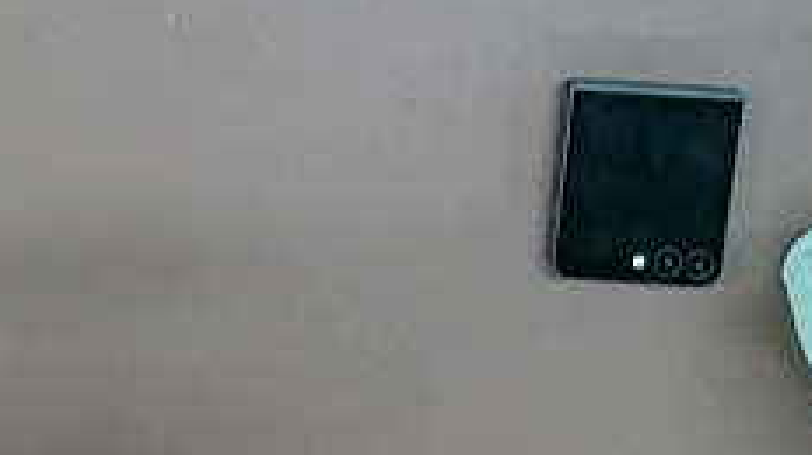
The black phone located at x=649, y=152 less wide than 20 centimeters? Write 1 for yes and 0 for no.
1
